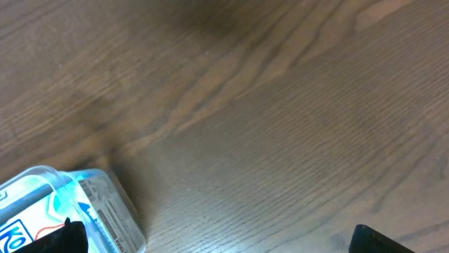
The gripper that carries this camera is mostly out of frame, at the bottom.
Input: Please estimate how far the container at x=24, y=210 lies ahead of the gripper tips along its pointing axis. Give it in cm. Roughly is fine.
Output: 15 centimeters
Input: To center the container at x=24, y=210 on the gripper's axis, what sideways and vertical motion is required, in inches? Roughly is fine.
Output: left by 8 inches / down by 4 inches
